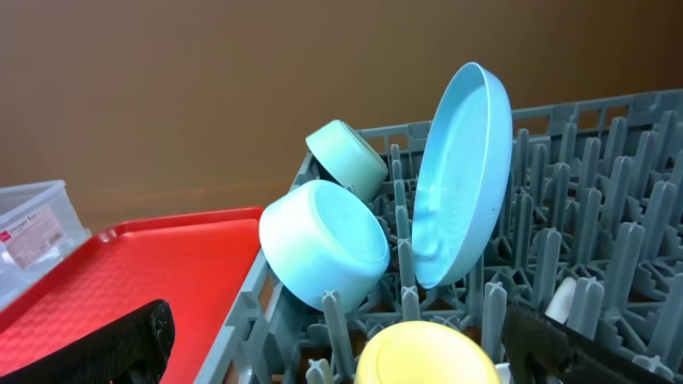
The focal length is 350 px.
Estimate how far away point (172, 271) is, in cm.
43.7
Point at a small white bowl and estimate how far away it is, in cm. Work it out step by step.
Pixel: (321, 234)
Edge pixels: (284, 196), (365, 293)
Apparent size = sqrt((365 - 284)**2 + (293 - 196)**2) = 126 px
Actual size ~ 9.9 cm
Depth = focal length * actual size / apparent size = 350 * 9.9 / 126 = 27.5 cm
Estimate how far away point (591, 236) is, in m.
0.302
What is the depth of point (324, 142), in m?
0.410
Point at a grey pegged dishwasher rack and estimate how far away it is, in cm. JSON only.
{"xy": [589, 227], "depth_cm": 29.9}
